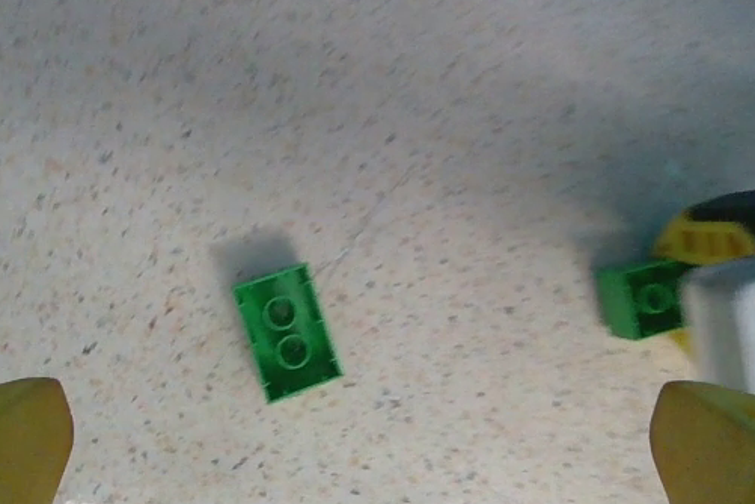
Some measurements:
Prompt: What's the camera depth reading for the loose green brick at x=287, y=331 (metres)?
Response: 0.240 metres

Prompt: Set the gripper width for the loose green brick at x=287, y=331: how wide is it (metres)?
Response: 0.031 metres

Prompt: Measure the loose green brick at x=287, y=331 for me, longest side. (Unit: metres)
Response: 0.048 metres

